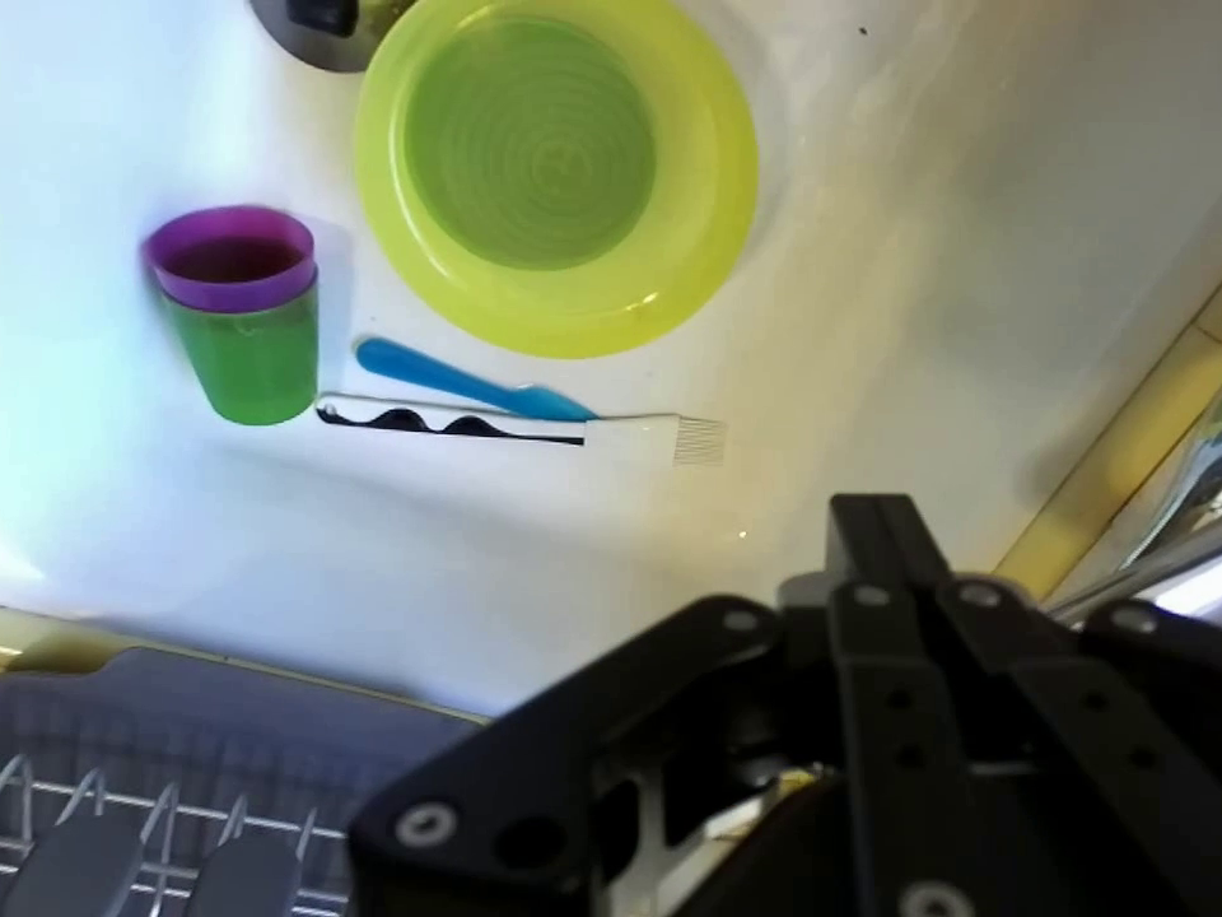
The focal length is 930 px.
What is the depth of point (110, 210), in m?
0.477
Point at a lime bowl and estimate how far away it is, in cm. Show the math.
Pixel: (558, 148)
Edges: (358, 178), (756, 178)
Size in pixels = 756 − 358 = 398 px
Physical size ≈ 18.6 cm
Depth = focal length × physical size / size in pixels = 930 × 18.6 / 398 = 43.5 cm
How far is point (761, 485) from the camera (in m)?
0.622
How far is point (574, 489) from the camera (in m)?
0.615
